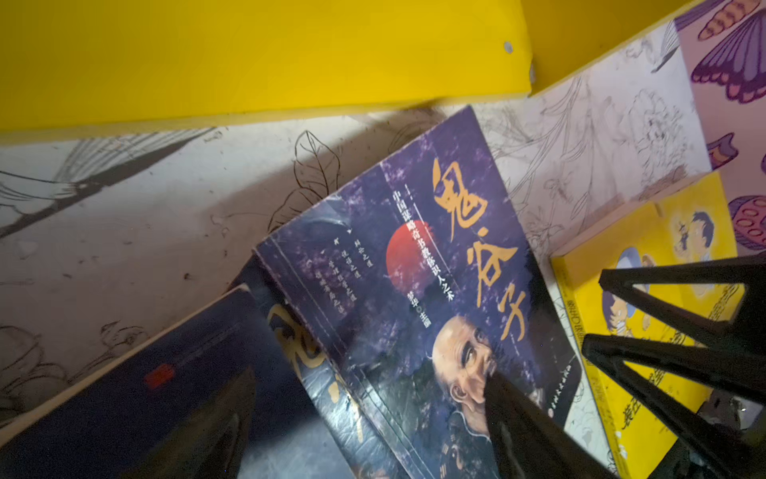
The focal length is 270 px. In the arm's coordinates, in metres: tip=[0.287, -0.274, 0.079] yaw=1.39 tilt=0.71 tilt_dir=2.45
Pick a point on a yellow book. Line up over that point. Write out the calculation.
Yellow book: at (644, 233)
Spot straight below the gripper: (338, 363)
Error right in the picture ≈ 0.317 m
Error up in the picture ≈ 0.072 m
Picture right, in the arm's axes = (cos(yaw), sin(yaw)) = (cos(1.39), sin(1.39)) = (0.180, 0.984)
Picture up, in the arm's axes = (-sin(yaw), cos(yaw)) = (-0.984, 0.180)
Move = error right × picture right + error up × picture up = 0.317 × (0.180, 0.984) + 0.072 × (-0.984, 0.180) = (-0.014, 0.325) m
Target = tip + move = (0.287, -0.274) + (-0.014, 0.325) = (0.273, 0.051) m
Length of the move = √((-0.014)² + 0.325²) = 0.325 m
Lined up already (within 0.02 m)? 0.325 ≥ 0.02, so no
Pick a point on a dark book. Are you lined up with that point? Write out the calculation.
Dark book: at (402, 268)
Spot straight below the gripper: (338, 363)
Error right in the picture ≈ 0.035 m
Error up in the picture ≈ 0.040 m
Picture right, in the arm's axes = (cos(yaw), sin(yaw)) = (cos(1.39), sin(1.39)) = (0.180, 0.984)
Picture up, in the arm's axes = (-sin(yaw), cos(yaw)) = (-0.984, 0.180)
Move = error right × picture right + error up × picture up = 0.035 × (0.180, 0.984) + 0.040 × (-0.984, 0.180) = (-0.033, 0.042) m
Target = tip + move = (0.287, -0.274) + (-0.033, 0.042) = (0.254, -0.232) m
Length of the move = √((-0.033)² + 0.042²) = 0.053 m
Lined up (within 0.02 m)? 0.053 ≥ 0.02, so no
